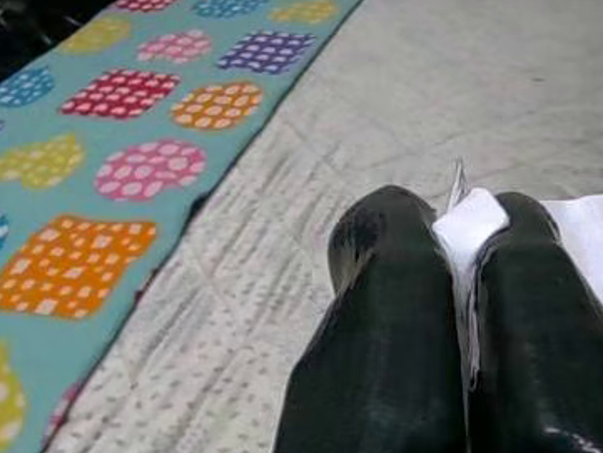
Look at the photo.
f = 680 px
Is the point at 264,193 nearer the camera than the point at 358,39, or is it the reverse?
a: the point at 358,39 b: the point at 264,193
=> b
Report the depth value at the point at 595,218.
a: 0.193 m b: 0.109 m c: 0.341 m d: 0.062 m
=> b
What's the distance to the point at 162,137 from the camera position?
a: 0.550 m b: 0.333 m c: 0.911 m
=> c
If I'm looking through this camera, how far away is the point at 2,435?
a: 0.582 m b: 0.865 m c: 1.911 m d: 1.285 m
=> a
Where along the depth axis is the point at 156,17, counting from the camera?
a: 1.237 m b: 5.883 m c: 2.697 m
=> a
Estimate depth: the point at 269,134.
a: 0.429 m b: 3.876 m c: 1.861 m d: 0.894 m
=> d
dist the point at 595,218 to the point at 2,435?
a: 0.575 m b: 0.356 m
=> a
